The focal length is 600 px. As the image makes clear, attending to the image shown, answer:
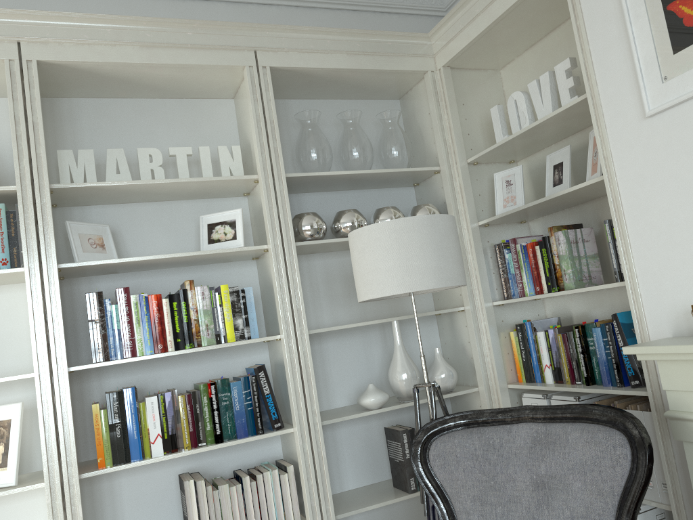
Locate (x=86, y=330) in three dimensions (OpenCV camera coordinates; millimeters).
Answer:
(-1160, 315, 2676)

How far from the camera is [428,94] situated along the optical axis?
316 cm

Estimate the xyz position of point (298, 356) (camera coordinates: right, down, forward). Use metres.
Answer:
(-0.21, 0.43, 2.66)

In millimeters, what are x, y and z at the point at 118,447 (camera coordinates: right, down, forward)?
(-901, 743, 2373)

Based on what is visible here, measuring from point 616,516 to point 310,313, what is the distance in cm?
172

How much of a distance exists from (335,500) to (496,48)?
2344 mm

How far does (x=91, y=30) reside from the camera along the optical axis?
2499mm

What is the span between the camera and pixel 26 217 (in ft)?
7.61

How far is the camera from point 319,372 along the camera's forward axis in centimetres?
305

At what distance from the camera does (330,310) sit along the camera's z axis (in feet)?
10.2

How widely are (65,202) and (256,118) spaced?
92cm

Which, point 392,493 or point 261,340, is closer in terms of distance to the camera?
point 261,340

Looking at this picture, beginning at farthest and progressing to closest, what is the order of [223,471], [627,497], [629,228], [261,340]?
[223,471]
[261,340]
[629,228]
[627,497]

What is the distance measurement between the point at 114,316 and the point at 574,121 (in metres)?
2.12

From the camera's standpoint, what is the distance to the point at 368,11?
3.50 m

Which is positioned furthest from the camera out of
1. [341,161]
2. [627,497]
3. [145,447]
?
[341,161]

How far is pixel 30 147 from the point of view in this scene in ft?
8.03

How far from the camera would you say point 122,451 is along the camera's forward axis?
2375 millimetres

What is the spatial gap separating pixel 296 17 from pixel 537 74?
134 centimetres

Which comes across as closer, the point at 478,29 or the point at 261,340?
the point at 261,340

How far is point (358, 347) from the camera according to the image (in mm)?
3149

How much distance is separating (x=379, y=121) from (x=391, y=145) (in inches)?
7.7
